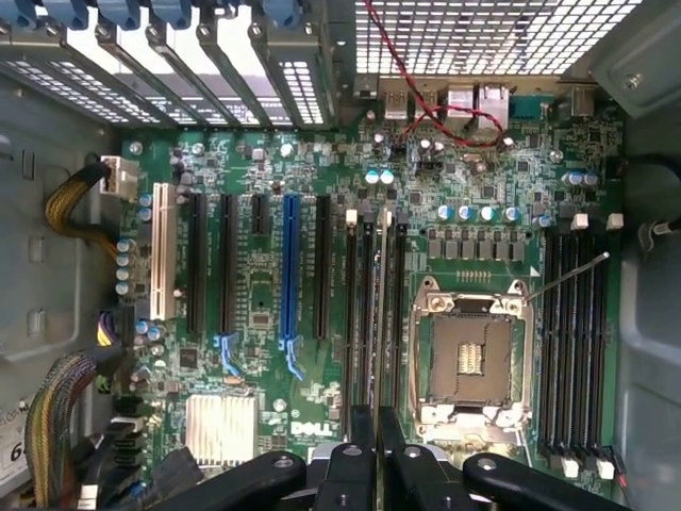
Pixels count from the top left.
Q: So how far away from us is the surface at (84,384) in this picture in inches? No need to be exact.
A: Its depth is about 8 in.
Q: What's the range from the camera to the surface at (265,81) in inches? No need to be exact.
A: Its depth is about 8 in.
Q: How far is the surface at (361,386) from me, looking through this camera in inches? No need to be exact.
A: That's 11 in.
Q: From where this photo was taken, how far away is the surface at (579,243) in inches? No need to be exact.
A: 10 in, roughly.
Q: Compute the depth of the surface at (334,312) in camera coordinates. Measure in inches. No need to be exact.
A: It's about 11 in away.
